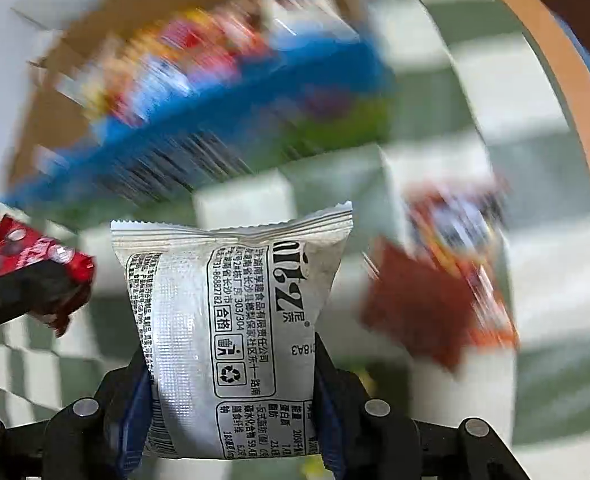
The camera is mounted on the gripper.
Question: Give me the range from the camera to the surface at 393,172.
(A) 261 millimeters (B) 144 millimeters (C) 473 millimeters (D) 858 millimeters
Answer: (A) 261 millimeters

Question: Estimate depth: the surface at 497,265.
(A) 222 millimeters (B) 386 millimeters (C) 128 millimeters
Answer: (A) 222 millimeters

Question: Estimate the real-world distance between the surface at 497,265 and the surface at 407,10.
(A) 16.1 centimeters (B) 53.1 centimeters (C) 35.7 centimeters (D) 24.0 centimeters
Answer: (D) 24.0 centimeters

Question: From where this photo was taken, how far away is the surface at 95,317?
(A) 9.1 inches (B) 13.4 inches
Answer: (B) 13.4 inches

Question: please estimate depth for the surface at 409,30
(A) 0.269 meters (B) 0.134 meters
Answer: (A) 0.269 meters

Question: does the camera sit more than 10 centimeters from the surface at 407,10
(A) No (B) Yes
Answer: (B) Yes

